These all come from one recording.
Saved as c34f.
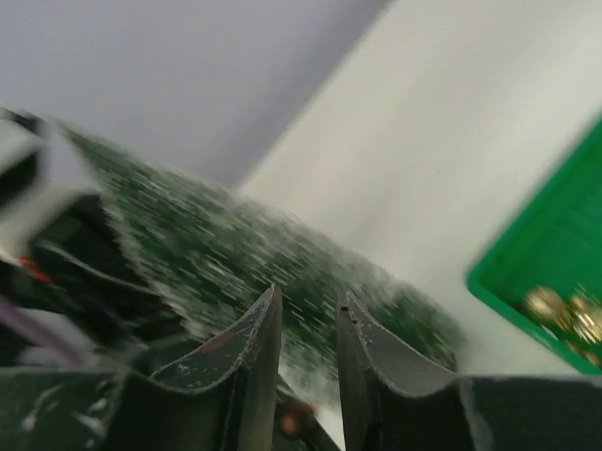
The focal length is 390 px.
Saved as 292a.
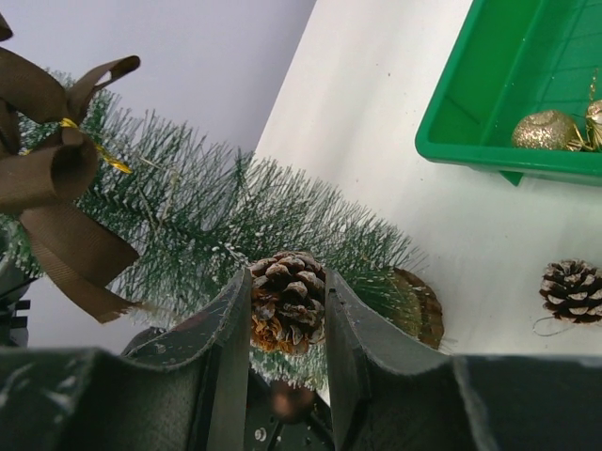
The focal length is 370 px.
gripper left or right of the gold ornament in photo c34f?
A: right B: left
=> B: left
